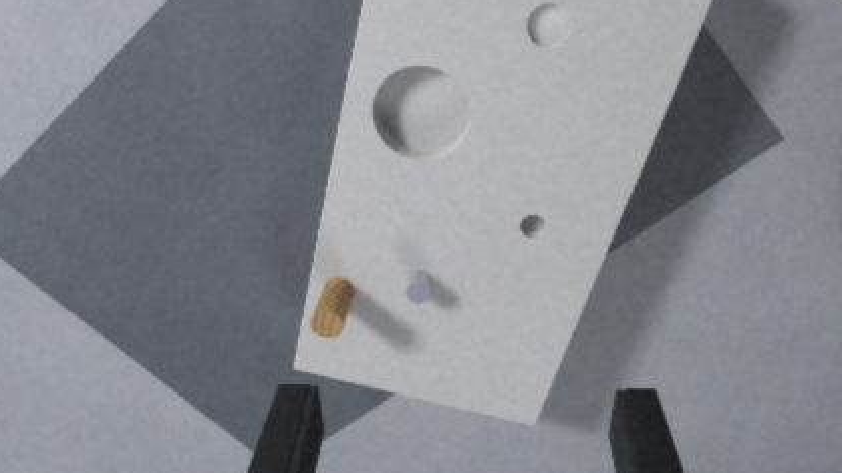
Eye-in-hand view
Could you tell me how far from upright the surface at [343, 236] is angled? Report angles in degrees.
90
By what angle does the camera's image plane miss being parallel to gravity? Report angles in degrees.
60
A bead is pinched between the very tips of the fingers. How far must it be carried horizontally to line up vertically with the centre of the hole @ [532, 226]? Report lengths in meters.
0.047
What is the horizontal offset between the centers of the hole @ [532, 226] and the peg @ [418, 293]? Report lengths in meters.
0.055
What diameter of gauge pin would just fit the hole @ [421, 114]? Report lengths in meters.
0.038
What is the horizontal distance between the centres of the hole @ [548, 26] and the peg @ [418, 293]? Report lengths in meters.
0.121
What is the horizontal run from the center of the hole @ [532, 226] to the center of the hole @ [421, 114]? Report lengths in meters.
0.066
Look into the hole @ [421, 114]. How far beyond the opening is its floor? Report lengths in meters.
0.009
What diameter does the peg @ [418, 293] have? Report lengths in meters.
0.010
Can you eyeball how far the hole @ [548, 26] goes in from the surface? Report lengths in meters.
0.003
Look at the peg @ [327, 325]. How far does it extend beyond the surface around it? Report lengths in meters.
0.026
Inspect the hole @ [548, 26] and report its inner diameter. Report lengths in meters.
0.016
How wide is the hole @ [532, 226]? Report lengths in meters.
0.011
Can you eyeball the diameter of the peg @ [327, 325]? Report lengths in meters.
0.014
